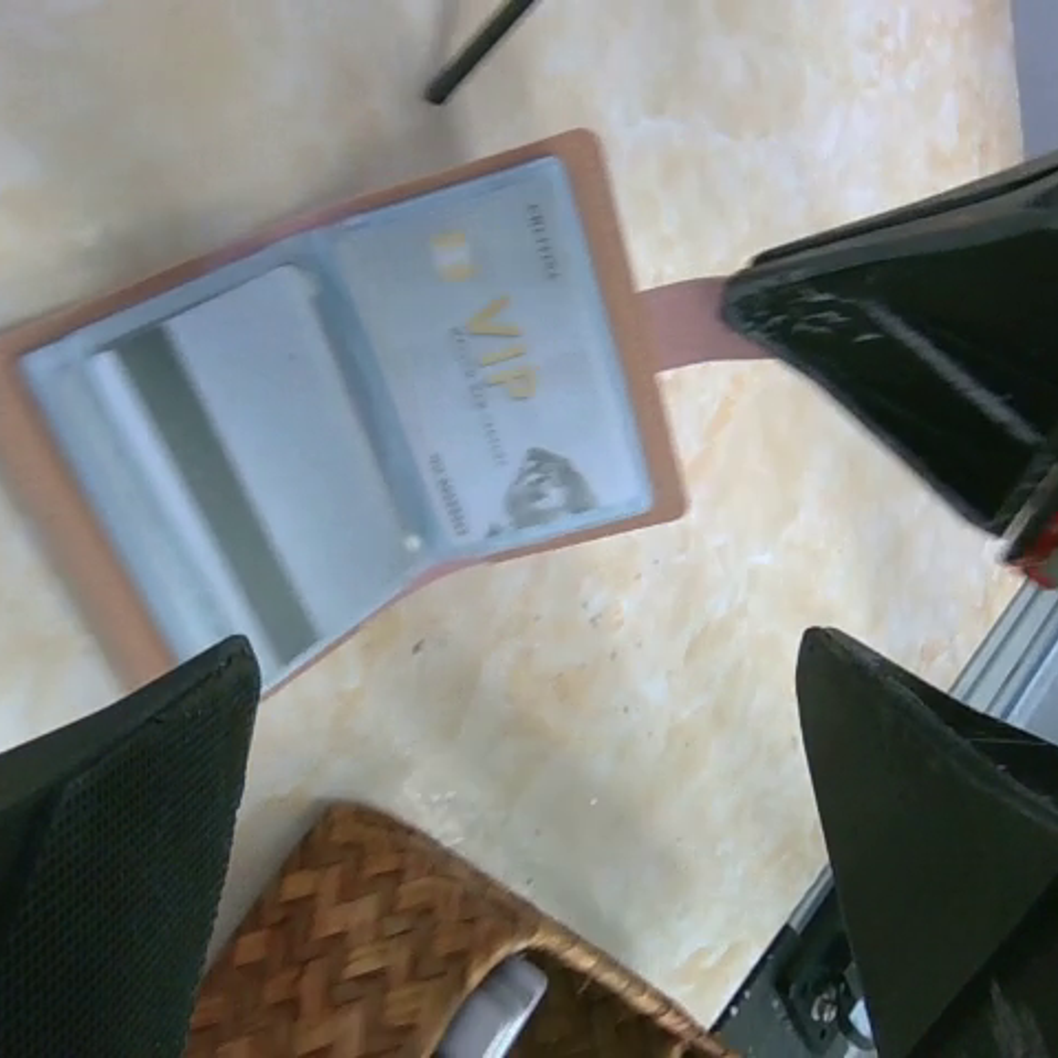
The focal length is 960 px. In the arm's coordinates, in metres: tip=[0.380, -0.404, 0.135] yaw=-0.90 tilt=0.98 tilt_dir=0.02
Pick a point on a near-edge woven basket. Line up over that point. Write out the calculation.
Near-edge woven basket: at (378, 931)
Where the gripper would land: (249, 564)
Offset right in the picture ~ 0.016 m
Offset up in the picture ~ -0.088 m
Picture right, in the arm's axes = (cos(yaw), sin(yaw)) = (cos(-0.90), sin(-0.90)) = (0.622, -0.783)
Picture up, in the arm's axes = (-sin(yaw), cos(yaw)) = (0.783, 0.622)
Move = offset right * picture right + offset up * picture up = 0.016 * (0.622, -0.783) + (-0.088) * (0.783, 0.622) = (-0.059, -0.067) m
New position = tip + move = (0.380, -0.404) + (-0.059, -0.067) = (0.321, -0.471) m
Length of the move = sqrt((-0.059)**2 + (-0.067)**2) = 0.089 m
Lined up to begin with (within 0.02 m)? 0.089 >= 0.02, so no
